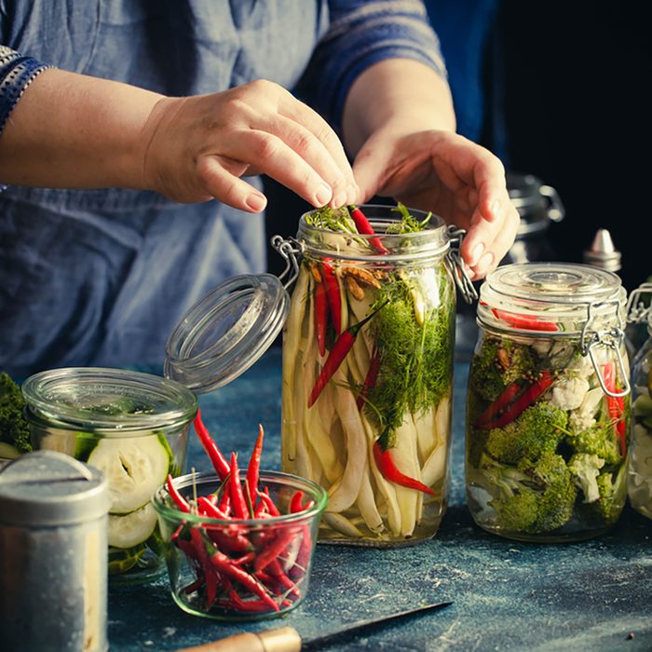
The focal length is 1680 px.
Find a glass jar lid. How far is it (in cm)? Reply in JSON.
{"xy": [107, 399], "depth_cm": 95.0}
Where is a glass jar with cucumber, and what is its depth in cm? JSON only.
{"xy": [117, 446], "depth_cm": 91.7}
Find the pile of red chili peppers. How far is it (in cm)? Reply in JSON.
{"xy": [241, 546], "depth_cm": 87.8}
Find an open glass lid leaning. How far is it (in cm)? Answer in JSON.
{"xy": [229, 328], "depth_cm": 99.6}
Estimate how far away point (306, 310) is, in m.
0.981
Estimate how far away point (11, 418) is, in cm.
98.0
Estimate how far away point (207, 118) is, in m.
0.978
